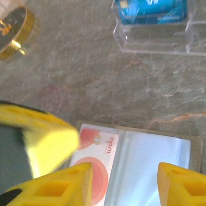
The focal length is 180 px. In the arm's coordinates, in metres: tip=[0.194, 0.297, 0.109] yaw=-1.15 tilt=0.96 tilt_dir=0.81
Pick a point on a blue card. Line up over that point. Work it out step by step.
Blue card: pixel (152, 8)
Where the gripper would land: (172, 175)
Error right in the image: about 0.007 m, ignoring height (the point only appears left of the landing spot because of the viewpoint)
Error up in the image: about 0.182 m
Image right, in the arm's axes = (cos(yaw), sin(yaw)) = (cos(-1.15), sin(-1.15)) = (0.408, -0.913)
Image up, in the arm's axes = (-sin(yaw), cos(yaw)) = (0.913, 0.408)
Move = error right * image right + error up * image up = 0.007 * (0.408, -0.913) + 0.182 * (0.913, 0.408) = (0.169, 0.068) m
Target = tip + move = (0.194, 0.297) + (0.169, 0.068) = (0.363, 0.365) m
Distance to move = sqrt(0.169^2 + 0.068^2) = 0.182 m
Lined up before the move (within 0.02 m)? 0.182 >= 0.02, so no
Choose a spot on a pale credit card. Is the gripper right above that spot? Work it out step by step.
Pale credit card: pixel (97, 162)
Where the gripper would land: (172, 175)
Error right in the image: about -0.084 m
Error up in the image: about 0.015 m
Image right, in the arm's axes = (cos(yaw), sin(yaw)) = (cos(-1.15), sin(-1.15)) = (0.408, -0.913)
Image up, in the arm's axes = (-sin(yaw), cos(yaw)) = (0.913, 0.408)
Move = error right * image right + error up * image up = -0.084 * (0.408, -0.913) + 0.015 * (0.913, 0.408) = (-0.021, 0.083) m
Target = tip + move = (0.194, 0.297) + (-0.021, 0.083) = (0.173, 0.380) m
Distance to move = sqrt((-0.021)^2 + 0.083^2) = 0.086 m
Lined up (within 0.02 m)? 0.086 >= 0.02, so no
